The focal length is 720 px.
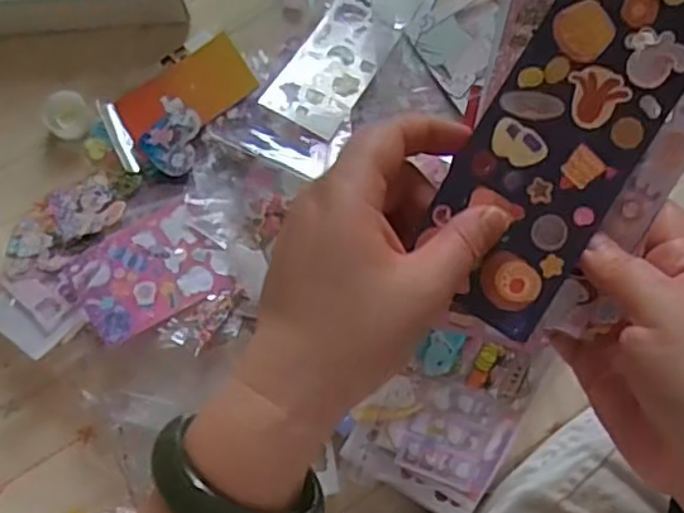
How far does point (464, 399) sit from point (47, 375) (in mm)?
247

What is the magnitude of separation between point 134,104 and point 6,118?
90 mm

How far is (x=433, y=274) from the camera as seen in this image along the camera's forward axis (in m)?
0.267

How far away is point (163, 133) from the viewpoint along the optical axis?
0.470 metres

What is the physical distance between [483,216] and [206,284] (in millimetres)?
197

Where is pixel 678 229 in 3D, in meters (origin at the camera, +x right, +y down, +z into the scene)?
(0.142, -0.011, 0.302)

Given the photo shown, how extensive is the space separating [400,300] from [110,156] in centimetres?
28.7

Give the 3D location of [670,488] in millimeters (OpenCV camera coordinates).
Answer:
(124, 87, 270)

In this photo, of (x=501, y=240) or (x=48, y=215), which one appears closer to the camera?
(x=501, y=240)

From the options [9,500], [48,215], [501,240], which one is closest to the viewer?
[501,240]

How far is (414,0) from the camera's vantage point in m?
0.499

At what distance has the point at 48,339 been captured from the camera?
1.380 ft

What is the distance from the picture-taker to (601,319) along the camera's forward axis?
0.313 m

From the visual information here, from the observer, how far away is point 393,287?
26.1cm

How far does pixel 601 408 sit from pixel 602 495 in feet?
0.297

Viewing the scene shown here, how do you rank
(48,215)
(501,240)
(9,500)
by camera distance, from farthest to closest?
(48,215) → (9,500) → (501,240)

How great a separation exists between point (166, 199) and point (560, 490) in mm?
288

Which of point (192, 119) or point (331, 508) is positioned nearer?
point (331, 508)

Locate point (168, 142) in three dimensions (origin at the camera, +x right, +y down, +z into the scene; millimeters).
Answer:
(-113, -75, 469)

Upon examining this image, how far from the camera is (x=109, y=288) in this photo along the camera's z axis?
421 mm

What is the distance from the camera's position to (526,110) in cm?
30.7

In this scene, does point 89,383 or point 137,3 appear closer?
point 89,383

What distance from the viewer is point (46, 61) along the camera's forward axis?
0.501 metres
